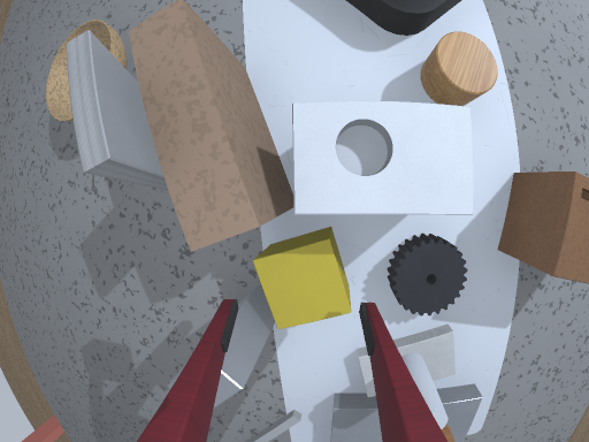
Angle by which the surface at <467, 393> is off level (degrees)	90
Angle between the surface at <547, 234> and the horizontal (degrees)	90
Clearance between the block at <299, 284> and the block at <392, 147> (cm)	1.7
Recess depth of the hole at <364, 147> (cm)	1.3
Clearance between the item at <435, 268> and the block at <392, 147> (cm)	2.2
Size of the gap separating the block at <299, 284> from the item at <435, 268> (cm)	2.8
